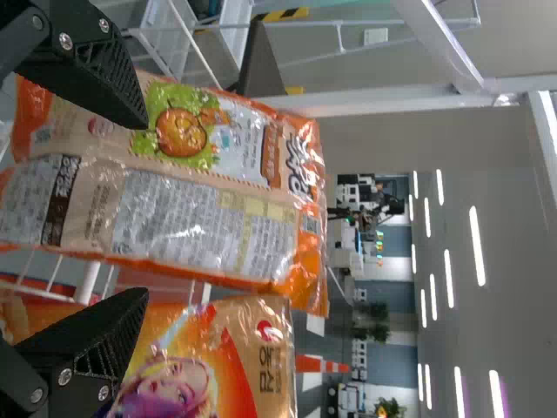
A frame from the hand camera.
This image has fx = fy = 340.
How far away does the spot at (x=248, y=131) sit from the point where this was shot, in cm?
The depth is 25.1 centimetres.
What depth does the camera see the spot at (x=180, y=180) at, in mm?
Depth: 215 millimetres.
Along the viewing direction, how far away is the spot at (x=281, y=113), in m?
The depth is 0.280 metres.
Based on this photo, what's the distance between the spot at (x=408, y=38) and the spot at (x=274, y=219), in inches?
Close to 65.2 inches.
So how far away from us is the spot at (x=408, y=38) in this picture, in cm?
157.0 centimetres.
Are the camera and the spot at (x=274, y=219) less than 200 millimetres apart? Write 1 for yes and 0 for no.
0
